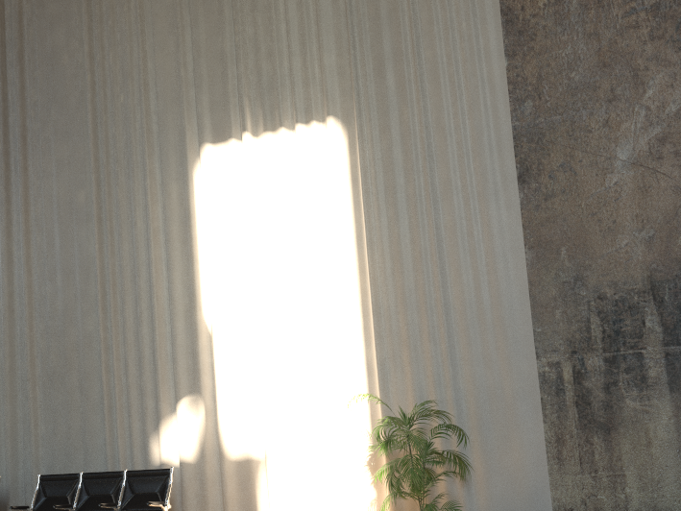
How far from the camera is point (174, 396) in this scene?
975 centimetres

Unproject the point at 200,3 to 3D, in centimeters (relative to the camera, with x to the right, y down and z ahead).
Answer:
(-163, -292, 1015)

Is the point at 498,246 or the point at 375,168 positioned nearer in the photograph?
the point at 498,246

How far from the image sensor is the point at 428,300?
855 cm

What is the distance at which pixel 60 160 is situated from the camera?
10.7 meters

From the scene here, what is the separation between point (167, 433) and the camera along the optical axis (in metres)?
9.64

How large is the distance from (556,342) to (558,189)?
150cm

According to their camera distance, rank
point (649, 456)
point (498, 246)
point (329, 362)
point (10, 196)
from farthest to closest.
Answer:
point (10, 196)
point (329, 362)
point (498, 246)
point (649, 456)

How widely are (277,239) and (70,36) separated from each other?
400 cm

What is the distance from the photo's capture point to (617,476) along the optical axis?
25.6ft

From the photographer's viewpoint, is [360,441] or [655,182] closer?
[655,182]

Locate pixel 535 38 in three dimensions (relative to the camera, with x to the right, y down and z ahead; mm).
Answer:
(1955, -2158, 8672)

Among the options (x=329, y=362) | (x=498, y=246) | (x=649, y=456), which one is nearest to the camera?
(x=649, y=456)

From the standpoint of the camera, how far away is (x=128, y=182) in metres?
10.3

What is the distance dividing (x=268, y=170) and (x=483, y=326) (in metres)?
3.00

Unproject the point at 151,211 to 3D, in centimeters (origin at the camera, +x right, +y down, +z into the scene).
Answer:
(-223, -51, 1006)

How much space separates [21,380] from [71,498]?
85.2 inches

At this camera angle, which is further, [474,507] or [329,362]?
[329,362]

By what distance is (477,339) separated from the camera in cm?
835

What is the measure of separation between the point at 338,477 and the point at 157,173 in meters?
4.21

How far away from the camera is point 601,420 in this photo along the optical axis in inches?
312

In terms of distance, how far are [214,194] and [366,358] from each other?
264 centimetres

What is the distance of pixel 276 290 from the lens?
30.5 ft
